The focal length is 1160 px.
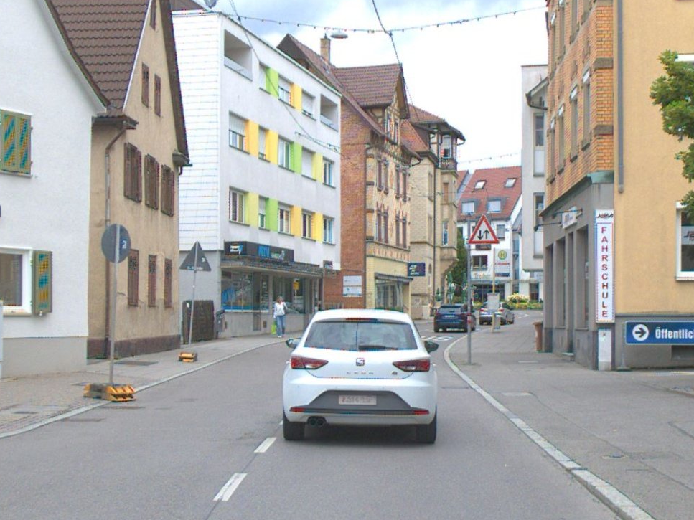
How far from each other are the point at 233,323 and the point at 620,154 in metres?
25.4

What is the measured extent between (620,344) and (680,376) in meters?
3.72

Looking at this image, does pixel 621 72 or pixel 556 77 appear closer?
pixel 621 72

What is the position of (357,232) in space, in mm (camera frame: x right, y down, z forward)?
(639, -1605, 72489)

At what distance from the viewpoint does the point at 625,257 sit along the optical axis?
87.6ft

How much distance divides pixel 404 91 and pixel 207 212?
110 feet

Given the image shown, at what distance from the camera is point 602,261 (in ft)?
87.4

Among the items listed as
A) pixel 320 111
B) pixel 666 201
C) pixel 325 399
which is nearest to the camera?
pixel 325 399

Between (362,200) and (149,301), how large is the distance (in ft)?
131

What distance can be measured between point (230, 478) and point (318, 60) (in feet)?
223

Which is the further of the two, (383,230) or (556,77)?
(383,230)

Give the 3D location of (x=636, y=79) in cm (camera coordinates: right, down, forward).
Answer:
(671, -400, 2684)

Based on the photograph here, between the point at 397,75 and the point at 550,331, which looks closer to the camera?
the point at 550,331

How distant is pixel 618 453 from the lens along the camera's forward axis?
11.8m

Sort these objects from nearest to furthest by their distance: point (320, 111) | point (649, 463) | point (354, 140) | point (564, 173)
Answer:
point (649, 463) < point (564, 173) < point (320, 111) < point (354, 140)

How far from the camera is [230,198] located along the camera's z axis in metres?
49.4

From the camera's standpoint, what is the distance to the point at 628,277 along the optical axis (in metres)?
26.7

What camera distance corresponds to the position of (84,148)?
24.1m

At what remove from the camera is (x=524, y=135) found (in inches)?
1645

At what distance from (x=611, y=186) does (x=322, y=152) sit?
3633 centimetres

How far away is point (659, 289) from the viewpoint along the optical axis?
26.5m

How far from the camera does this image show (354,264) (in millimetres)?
72458

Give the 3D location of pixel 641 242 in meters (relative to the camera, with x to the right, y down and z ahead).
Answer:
(6.80, -0.40, 26.66)
